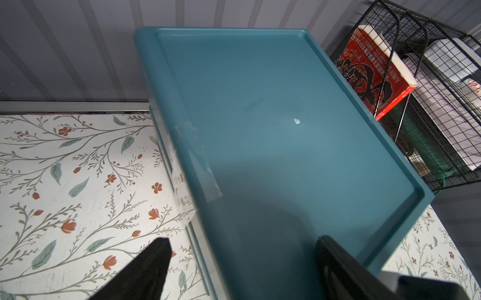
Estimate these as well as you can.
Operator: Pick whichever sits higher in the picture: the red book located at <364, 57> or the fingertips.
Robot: The red book located at <364, 57> is higher in the picture.
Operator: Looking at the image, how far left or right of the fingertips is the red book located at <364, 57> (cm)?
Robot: About 22.5 cm to the right, I think.
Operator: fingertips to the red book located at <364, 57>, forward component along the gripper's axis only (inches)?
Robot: I'd say 10.9 in.
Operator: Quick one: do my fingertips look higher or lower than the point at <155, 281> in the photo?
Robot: In the photo, the fingertips appear higher than the point at <155, 281>.
